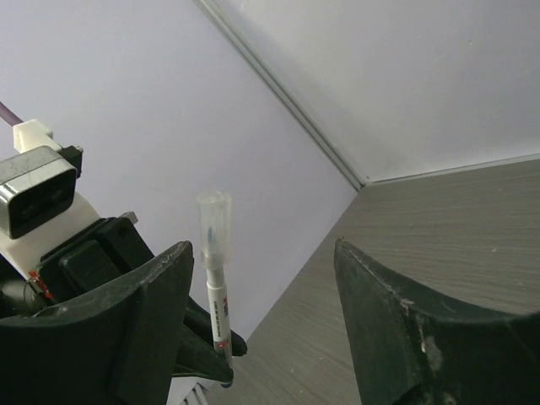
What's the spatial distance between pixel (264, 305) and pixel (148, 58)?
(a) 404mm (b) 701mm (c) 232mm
b
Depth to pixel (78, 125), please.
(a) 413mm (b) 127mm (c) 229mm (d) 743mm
d
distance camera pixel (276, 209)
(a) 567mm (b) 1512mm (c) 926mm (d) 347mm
c
